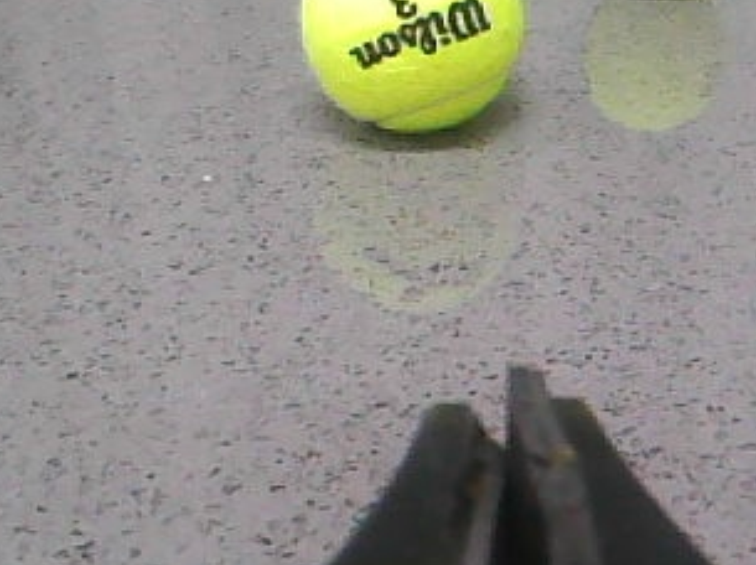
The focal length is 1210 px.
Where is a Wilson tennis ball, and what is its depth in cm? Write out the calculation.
Position in the image: (412, 21)
Opposite edges: (301, 19), (524, 19)
Apparent span = 524 − 301 = 223 px
True span ≈ 6.9 cm
Depth = focal length × true span / apparent span = 1210 × 6.9 / 223 = 37.4 cm
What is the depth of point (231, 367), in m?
0.276
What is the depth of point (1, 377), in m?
0.272
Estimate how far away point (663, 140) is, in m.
0.392
